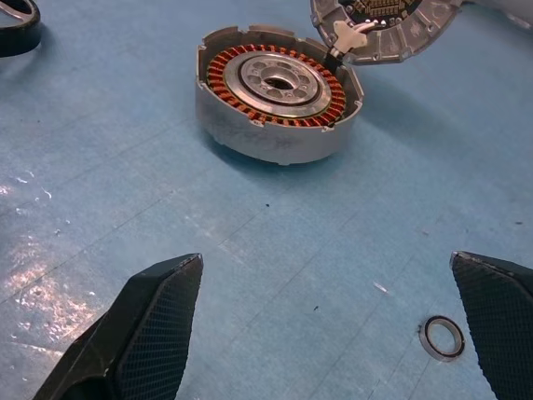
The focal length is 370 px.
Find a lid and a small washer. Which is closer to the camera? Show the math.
Lid: pixel (368, 32), depth ≈ 23.7 cm
Small washer: pixel (434, 351), depth ≈ 17.9 cm
Depths: 17.9 < 23.7
Closer: small washer
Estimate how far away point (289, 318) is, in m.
0.176
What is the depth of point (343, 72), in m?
0.246
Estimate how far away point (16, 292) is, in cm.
15.1
